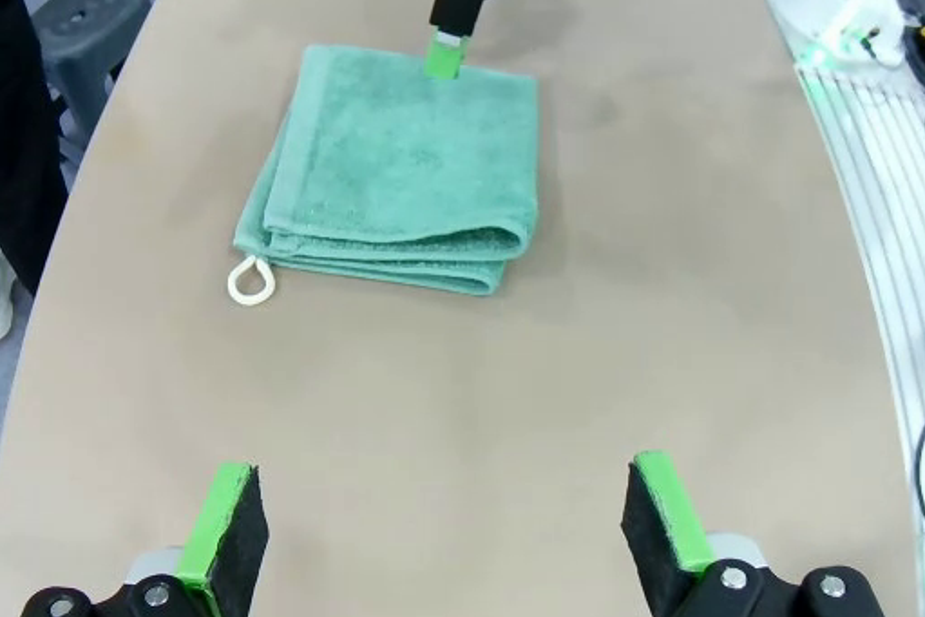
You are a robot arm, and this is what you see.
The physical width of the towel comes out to 17.6 centimeters.
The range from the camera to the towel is 43.3 centimeters.
